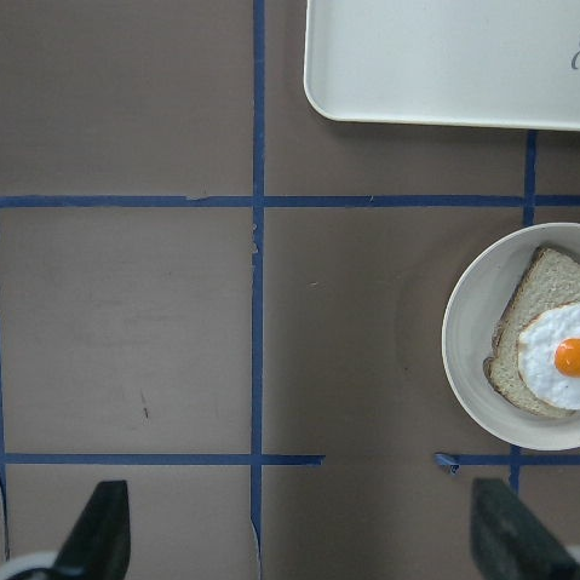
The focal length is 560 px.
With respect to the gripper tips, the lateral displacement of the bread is 24.9 cm to the right.
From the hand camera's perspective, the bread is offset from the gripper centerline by 3.2 cm up.
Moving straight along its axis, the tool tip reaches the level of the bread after 32.9 cm.
